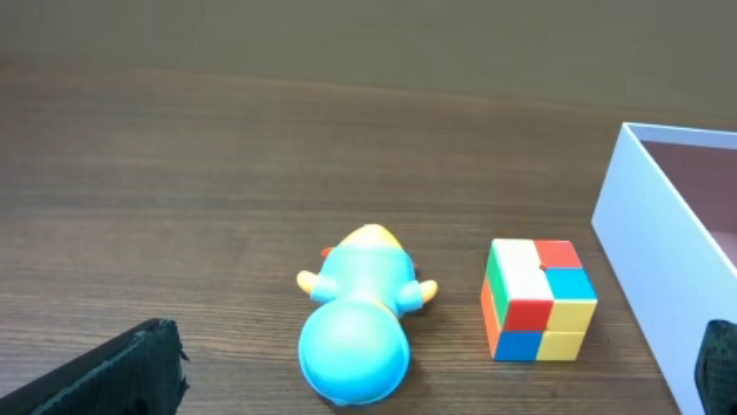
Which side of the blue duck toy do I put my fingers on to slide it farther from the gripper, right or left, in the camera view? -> Right
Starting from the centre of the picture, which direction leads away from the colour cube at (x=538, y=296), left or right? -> Left
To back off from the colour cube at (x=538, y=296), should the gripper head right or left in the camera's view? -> Left
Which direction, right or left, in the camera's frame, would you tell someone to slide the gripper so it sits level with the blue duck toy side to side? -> Left
